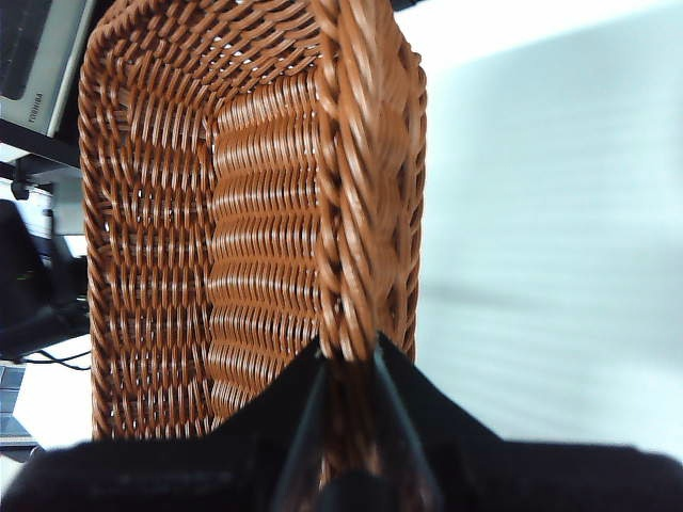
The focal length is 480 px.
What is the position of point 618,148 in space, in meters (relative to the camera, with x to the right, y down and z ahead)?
(0.166, -0.066, 0.300)

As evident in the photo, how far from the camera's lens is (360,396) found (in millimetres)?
113

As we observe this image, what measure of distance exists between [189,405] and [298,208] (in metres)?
0.127

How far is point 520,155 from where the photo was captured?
34.4cm

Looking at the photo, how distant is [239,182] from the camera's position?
0.839 ft

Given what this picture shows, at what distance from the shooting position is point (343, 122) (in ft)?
0.370

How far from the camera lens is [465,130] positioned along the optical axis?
38.2 cm

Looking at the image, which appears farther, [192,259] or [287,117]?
[192,259]

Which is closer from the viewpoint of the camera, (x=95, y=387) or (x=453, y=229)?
(x=95, y=387)

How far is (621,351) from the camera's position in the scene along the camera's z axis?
0.272 metres

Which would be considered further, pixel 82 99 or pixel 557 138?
pixel 557 138

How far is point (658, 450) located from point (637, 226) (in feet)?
0.403

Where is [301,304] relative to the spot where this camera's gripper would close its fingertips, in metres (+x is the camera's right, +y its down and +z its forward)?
(-0.023, -0.007, 0.094)

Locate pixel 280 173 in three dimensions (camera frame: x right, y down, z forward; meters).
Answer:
(-0.034, -0.040, 0.235)

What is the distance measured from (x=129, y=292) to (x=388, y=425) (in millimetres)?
199

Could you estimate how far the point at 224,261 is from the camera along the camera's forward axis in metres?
0.261

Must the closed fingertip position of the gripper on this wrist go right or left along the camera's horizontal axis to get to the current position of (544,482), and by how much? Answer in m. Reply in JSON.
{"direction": "right", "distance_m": 0.021}

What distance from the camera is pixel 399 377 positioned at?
0.103m

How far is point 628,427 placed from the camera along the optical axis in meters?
0.261

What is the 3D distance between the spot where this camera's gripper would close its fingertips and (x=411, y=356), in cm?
4.9

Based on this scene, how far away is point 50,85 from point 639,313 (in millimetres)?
712

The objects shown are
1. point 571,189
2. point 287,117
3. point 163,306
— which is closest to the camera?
point 287,117

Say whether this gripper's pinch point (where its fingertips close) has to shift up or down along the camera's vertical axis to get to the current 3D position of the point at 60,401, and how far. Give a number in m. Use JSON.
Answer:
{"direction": "down", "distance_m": 0.219}

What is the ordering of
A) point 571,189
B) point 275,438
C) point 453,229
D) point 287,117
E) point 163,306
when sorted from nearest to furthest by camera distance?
point 275,438
point 287,117
point 163,306
point 571,189
point 453,229

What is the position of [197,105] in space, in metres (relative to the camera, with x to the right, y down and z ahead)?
(-0.083, -0.082, 0.265)

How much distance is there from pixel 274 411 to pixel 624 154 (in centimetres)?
29.1

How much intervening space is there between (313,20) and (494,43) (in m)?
0.235
